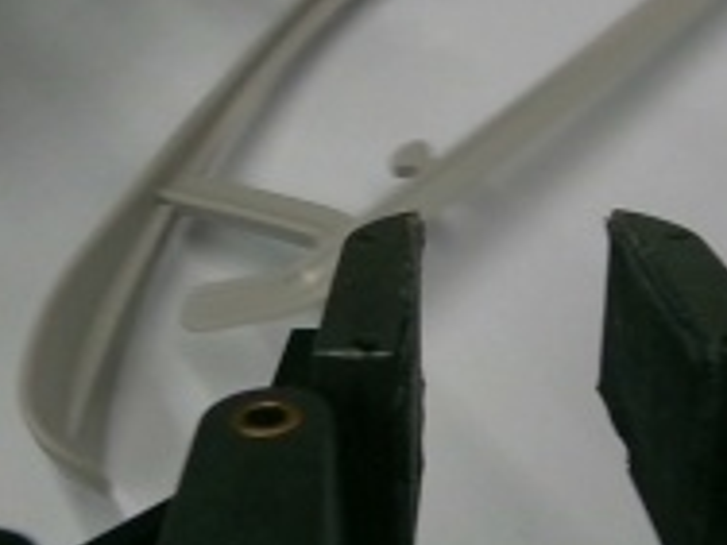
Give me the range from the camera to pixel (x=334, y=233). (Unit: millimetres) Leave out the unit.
194
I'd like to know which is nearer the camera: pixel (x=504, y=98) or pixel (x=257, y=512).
pixel (x=257, y=512)
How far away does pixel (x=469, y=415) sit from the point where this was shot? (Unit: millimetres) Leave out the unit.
164
